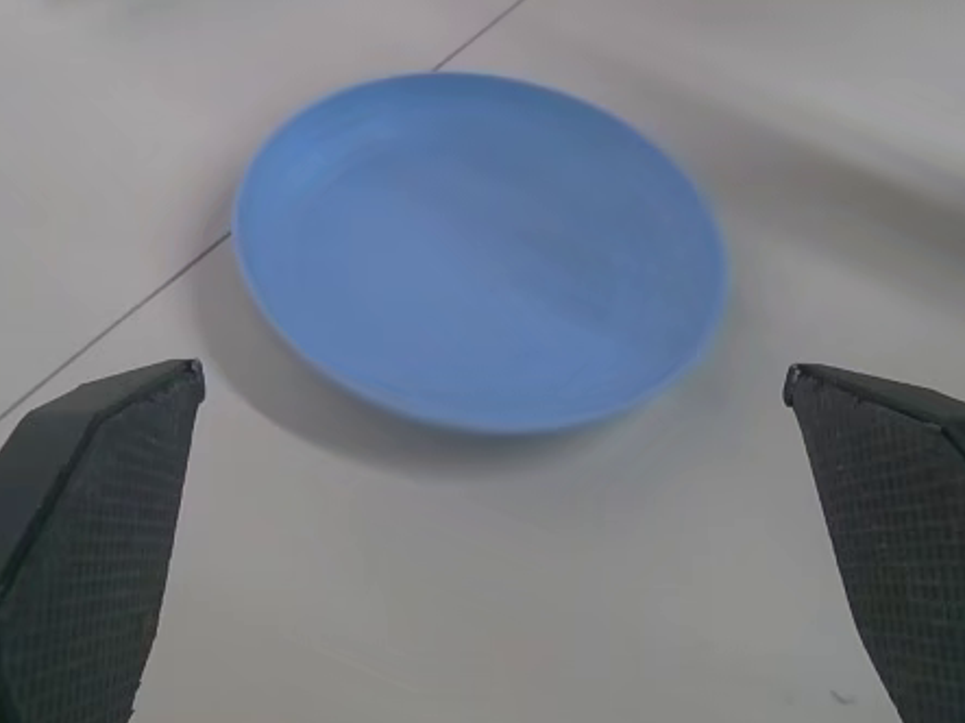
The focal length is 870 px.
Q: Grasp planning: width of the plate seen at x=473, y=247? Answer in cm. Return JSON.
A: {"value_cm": 19.0}
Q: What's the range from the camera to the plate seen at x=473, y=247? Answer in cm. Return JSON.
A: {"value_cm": 35.8}
